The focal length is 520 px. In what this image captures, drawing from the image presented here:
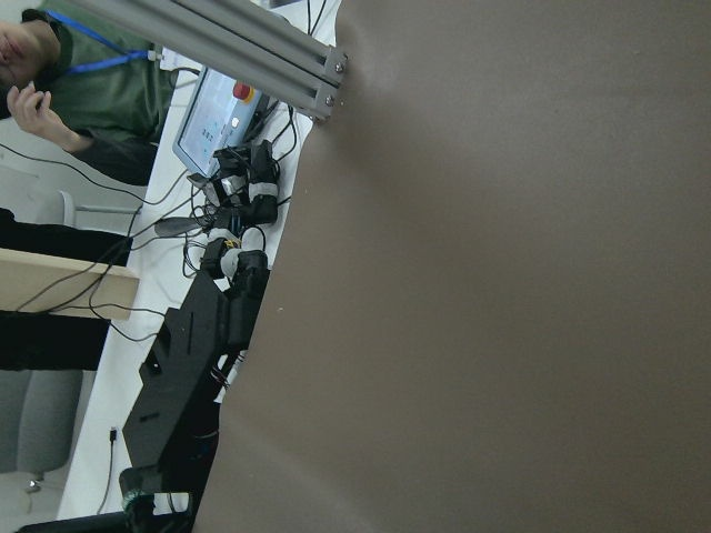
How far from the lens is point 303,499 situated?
45.6 centimetres

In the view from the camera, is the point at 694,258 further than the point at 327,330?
No

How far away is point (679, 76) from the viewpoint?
0.292m

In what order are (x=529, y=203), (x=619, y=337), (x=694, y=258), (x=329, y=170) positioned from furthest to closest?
(x=329, y=170)
(x=529, y=203)
(x=619, y=337)
(x=694, y=258)

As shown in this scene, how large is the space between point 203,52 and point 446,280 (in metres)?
0.271

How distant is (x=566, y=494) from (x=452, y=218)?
7.83 inches

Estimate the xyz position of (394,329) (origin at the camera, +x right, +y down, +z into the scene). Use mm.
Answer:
(31, 48, 414)

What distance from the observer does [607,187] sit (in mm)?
311

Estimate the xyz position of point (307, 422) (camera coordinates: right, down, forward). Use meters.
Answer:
(-0.045, 0.139, 0.470)

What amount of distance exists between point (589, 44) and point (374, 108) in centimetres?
19.4

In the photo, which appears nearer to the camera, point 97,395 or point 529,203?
point 529,203

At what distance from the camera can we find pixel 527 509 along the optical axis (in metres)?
0.314

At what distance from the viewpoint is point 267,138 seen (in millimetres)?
811

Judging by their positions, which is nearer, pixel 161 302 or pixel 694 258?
pixel 694 258

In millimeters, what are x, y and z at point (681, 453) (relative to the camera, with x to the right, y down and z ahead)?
(166, 94, 262)

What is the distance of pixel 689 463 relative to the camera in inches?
10.19

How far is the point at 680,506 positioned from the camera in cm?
25.9

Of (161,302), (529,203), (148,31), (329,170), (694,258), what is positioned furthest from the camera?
(161,302)

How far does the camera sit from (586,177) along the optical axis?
0.321m

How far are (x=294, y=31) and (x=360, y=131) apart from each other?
106 millimetres

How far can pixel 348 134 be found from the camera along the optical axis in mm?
496

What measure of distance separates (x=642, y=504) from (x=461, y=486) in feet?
0.373

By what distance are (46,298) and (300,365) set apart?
2.344ft
